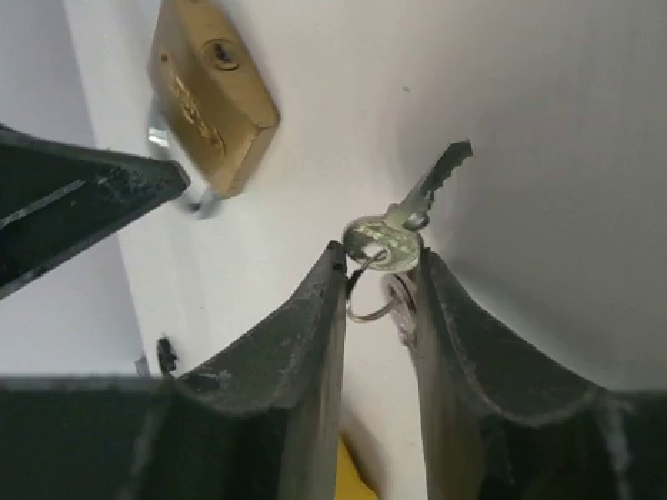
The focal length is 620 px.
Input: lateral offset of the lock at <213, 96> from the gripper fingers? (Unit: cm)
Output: Best guess: 5.7 cm to the left.
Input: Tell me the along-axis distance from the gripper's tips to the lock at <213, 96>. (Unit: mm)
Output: 74 mm more.
